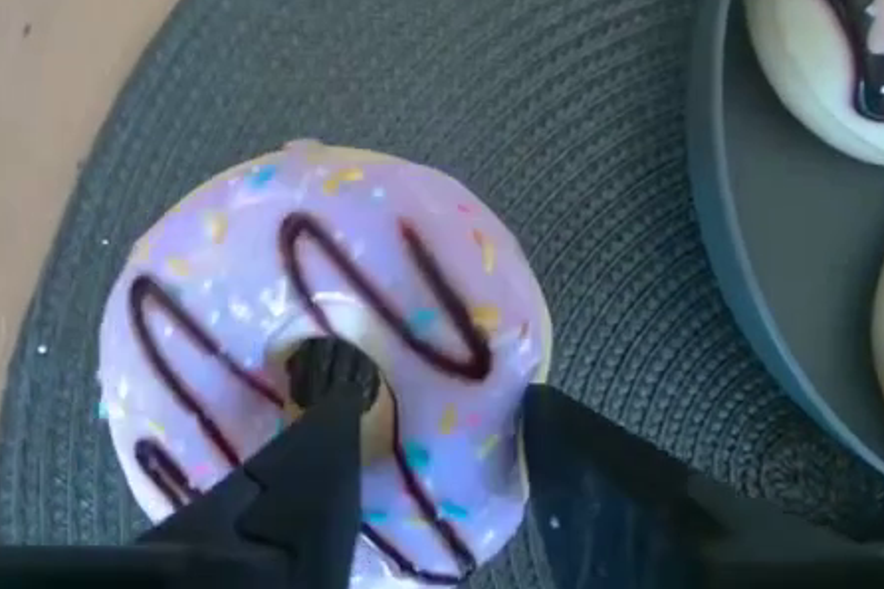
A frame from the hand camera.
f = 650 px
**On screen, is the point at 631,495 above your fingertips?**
no

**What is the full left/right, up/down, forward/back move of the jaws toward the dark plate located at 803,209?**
3.7 in to the right / 1.0 in up / 2.2 in forward

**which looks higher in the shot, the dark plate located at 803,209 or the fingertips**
the dark plate located at 803,209

